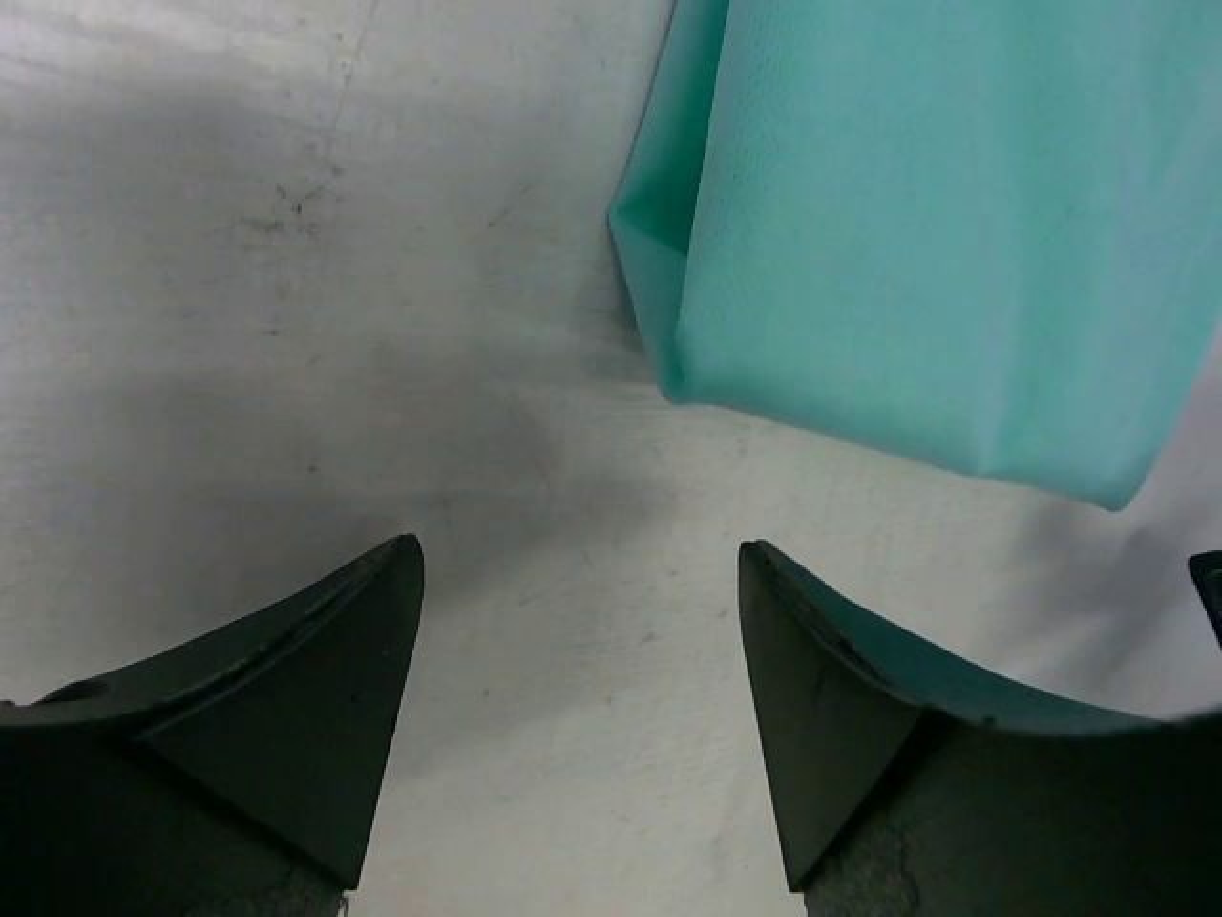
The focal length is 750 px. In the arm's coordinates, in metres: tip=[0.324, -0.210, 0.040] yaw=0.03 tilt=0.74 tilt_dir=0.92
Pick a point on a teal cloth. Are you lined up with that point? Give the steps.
Teal cloth: at (913, 230)
Spot straight below the gripper: (532, 512)
Error right in the picture ≈ 0.082 m
Error up in the picture ≈ 0.061 m
Picture right, in the arm's axes = (cos(yaw), sin(yaw)) = (cos(0.03), sin(0.03)) = (1.000, 0.030)
Picture up, in the arm's axes = (-sin(yaw), cos(yaw)) = (-0.030, 1.000)
Move = error right * picture right + error up * picture up = 0.082 * (1.000, 0.030) + 0.061 * (-0.030, 1.000) = (0.080, 0.063) m
Target = tip + move = (0.324, -0.210) + (0.080, 0.063) = (0.404, -0.147) m
Length of the move = sqrt(0.080^2 + 0.063^2) = 0.102 m
Lined up (within 0.02 m)? 0.102 >= 0.02, so no
